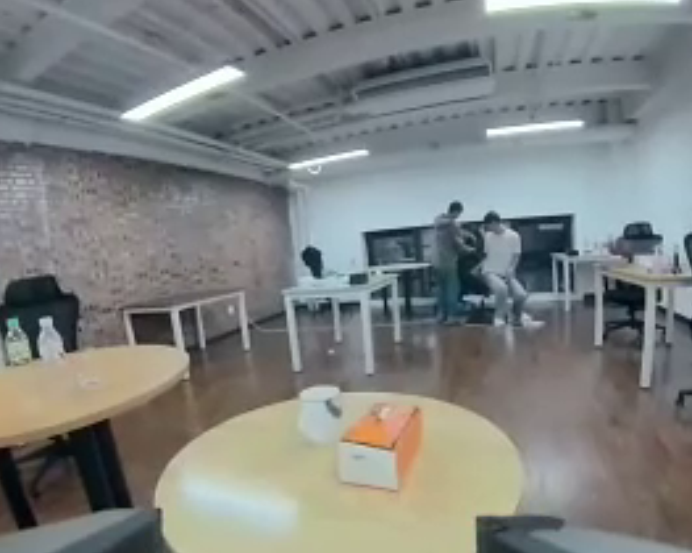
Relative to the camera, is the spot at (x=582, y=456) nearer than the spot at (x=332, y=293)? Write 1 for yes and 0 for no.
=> 1
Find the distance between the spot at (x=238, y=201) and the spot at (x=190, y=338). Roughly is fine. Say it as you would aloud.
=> eight feet
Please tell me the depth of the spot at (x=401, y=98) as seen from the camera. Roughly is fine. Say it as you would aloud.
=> fourteen feet
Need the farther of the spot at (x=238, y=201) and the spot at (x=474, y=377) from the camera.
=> the spot at (x=238, y=201)
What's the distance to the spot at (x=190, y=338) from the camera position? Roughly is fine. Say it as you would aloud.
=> fifteen feet
